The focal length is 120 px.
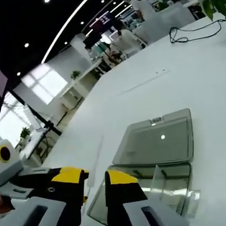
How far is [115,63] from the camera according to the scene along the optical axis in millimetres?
3705

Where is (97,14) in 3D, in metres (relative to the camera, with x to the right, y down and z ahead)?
(-0.484, -4.136, 3.918)

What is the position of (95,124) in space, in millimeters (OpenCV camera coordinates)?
(-77, 52, 533)

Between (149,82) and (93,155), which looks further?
(149,82)

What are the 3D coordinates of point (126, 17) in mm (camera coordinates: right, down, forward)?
(802, -4315, 4340)

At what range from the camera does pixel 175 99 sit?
30.2 cm

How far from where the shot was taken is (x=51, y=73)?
15.375ft

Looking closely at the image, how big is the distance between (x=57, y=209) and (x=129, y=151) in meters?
0.226

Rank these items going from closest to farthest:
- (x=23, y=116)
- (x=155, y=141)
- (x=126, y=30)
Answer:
1. (x=155, y=141)
2. (x=126, y=30)
3. (x=23, y=116)

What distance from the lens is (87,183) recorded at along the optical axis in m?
0.294

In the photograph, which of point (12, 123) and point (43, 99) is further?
point (43, 99)

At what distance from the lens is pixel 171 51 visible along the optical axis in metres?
0.519

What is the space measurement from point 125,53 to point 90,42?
181.5cm

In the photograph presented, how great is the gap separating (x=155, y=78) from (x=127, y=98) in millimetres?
145

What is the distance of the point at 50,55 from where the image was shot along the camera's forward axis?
4.690 meters

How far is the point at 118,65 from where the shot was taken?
1112 mm

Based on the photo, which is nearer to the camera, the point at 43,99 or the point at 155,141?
the point at 155,141

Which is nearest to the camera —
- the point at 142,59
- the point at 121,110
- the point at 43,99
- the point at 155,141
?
the point at 155,141

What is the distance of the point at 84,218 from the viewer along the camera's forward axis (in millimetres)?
202

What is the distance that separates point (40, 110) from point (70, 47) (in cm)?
364.2

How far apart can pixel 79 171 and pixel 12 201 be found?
0.110 m

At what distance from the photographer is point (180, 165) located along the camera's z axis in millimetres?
148

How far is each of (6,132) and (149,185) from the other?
481.4 centimetres
